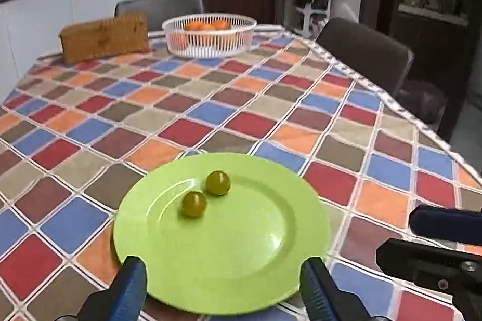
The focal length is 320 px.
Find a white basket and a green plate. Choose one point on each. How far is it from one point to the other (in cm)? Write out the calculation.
White basket: pixel (184, 43), depth ~ 76.3 cm
Green plate: pixel (236, 258), depth ~ 29.8 cm
Offset across the image ~ 44.3 cm
Depth offset = 76.3 - 29.8 = 46.5 cm
Total distance = sqrt(offset across the image**2 + depth offset**2) = sqrt(44.3**2 + 46.5**2) = 64.2 cm
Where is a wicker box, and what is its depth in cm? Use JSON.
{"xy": [124, 33], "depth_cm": 78.7}
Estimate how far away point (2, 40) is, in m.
1.350
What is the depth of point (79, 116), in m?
0.538
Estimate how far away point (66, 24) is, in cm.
153.8
